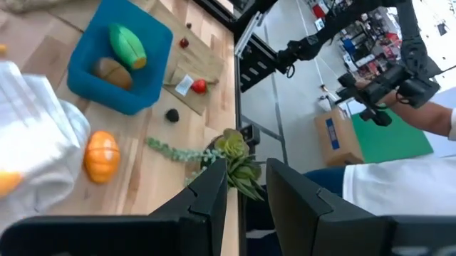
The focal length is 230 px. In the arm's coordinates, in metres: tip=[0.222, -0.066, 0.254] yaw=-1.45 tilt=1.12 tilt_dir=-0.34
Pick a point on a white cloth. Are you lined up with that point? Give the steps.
White cloth: at (45, 128)
Where the gripper would land, going straight down: (84, 238)
Error right in the picture: about -0.086 m
Error up in the picture: about 0.107 m
Picture right, in the arm's axes = (cos(yaw), sin(yaw)) = (cos(-1.45), sin(-1.45)) = (0.121, -0.993)
Picture up, in the arm's axes = (-sin(yaw), cos(yaw)) = (0.993, 0.121)
Move = error right * picture right + error up * picture up = -0.086 * (0.121, -0.993) + 0.107 * (0.993, 0.121) = (0.096, 0.098) m
Target = tip + move = (0.222, -0.066) + (0.096, 0.098) = (0.318, 0.032) m
Distance to move = sqrt(0.096^2 + 0.098^2) = 0.137 m
Lined up (within 0.02 m)? 0.137 >= 0.02, so no
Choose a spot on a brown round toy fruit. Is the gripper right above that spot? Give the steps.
Brown round toy fruit: at (110, 71)
Where the gripper would land, going straight down: (84, 238)
Error right in the picture: about -0.048 m (as if seen from straight overhead; perspective puts the point's pixel right of the landing spot)
Error up in the picture: about 0.219 m
Picture right, in the arm's axes = (cos(yaw), sin(yaw)) = (cos(-1.45), sin(-1.45)) = (0.121, -0.993)
Picture up, in the arm's axes = (-sin(yaw), cos(yaw)) = (0.993, 0.121)
Move = error right * picture right + error up * picture up = -0.048 * (0.121, -0.993) + 0.219 * (0.993, 0.121) = (0.212, 0.074) m
Target = tip + move = (0.222, -0.066) + (0.212, 0.074) = (0.434, 0.008) m
Distance to move = sqrt(0.212^2 + 0.074^2) = 0.225 m
Lined up (within 0.02 m)? 0.225 >= 0.02, so no
